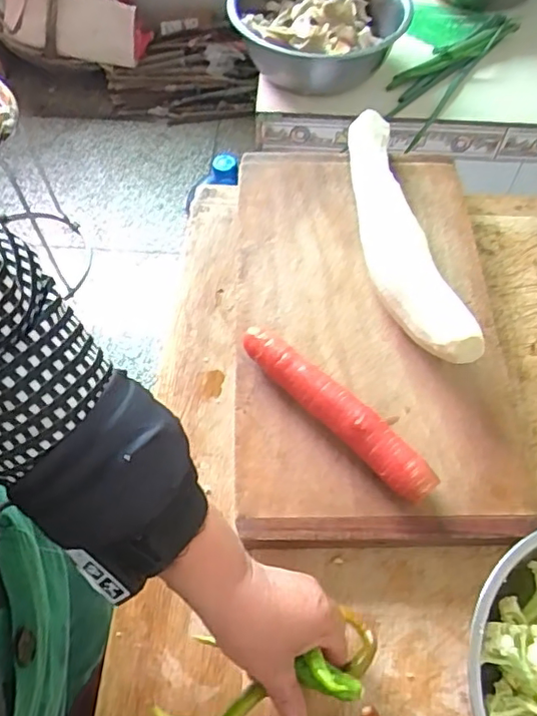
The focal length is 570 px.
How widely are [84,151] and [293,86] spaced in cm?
117.2

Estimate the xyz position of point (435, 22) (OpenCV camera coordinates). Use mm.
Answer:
(295, -592, 1015)

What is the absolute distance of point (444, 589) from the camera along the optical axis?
45.5cm

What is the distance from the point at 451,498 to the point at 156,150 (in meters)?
1.666

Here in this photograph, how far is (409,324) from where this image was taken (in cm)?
49.4

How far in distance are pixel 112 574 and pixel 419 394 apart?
289mm

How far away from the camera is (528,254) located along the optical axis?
0.619 m

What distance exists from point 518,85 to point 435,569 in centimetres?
81.2

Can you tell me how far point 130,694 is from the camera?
1.354ft

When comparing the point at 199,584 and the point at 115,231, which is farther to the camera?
the point at 115,231

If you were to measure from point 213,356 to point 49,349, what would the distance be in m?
0.277

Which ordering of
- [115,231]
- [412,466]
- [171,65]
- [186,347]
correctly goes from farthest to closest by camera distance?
[171,65], [115,231], [186,347], [412,466]

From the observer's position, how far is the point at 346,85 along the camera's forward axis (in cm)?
89.1

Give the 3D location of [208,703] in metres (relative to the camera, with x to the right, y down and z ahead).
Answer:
(-0.043, 0.249, 0.415)

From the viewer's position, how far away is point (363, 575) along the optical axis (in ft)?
1.510

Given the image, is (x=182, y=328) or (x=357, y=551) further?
(x=182, y=328)

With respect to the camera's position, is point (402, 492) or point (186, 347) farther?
point (186, 347)

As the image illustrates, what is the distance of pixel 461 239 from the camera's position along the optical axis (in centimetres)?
58.6

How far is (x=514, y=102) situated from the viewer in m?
0.917

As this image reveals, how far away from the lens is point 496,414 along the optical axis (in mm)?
495

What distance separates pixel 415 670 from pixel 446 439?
17.6 cm

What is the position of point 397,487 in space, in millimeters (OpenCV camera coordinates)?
(97, 98, 435)

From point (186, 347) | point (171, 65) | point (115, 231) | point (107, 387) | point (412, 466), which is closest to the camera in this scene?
point (107, 387)
